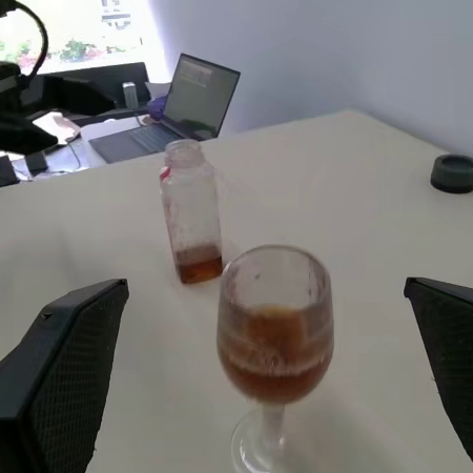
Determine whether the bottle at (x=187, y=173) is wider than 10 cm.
No

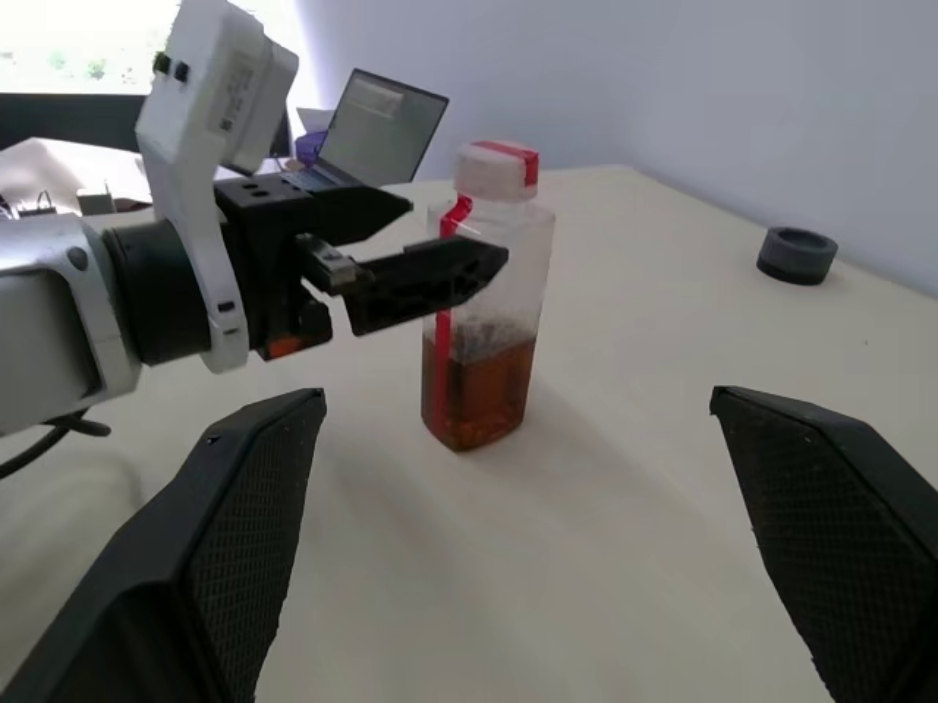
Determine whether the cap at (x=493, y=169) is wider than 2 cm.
Yes

